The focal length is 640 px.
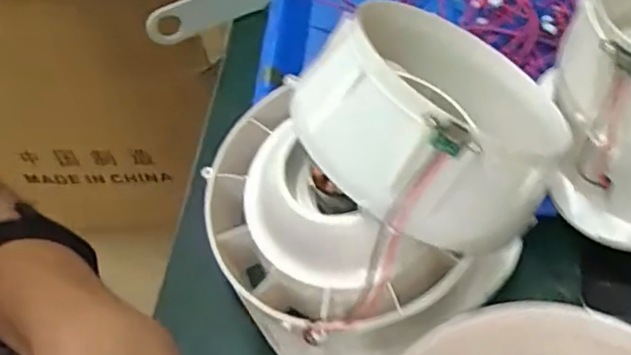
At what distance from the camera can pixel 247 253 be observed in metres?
0.320

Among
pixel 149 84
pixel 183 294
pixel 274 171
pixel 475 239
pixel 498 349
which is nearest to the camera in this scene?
pixel 498 349

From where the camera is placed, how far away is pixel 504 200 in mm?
251

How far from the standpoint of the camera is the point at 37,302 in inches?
10.86

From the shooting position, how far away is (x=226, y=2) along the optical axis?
0.513 m

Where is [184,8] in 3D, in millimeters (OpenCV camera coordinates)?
(-99, -132, 506)

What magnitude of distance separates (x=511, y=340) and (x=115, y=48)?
0.899 metres

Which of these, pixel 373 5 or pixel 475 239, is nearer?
pixel 475 239

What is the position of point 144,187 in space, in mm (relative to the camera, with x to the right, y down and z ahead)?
(-309, 15, 1247)

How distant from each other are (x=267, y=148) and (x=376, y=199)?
0.071 m

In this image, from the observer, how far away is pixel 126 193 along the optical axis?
4.113ft

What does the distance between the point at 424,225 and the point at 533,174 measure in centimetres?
5.0

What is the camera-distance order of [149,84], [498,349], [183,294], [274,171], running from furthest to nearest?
[149,84], [183,294], [274,171], [498,349]

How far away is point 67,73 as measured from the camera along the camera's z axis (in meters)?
1.059

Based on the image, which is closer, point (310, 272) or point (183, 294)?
point (310, 272)

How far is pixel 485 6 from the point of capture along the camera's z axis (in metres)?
0.406

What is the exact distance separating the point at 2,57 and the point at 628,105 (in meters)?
1.002

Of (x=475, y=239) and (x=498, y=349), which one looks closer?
(x=498, y=349)

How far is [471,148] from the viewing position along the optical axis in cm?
23.0

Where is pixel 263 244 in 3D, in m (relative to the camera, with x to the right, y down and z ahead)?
(-0.022, 0.029, 0.291)

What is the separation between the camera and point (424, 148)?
0.773 ft

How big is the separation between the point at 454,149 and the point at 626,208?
116mm

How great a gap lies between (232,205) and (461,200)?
0.122 m
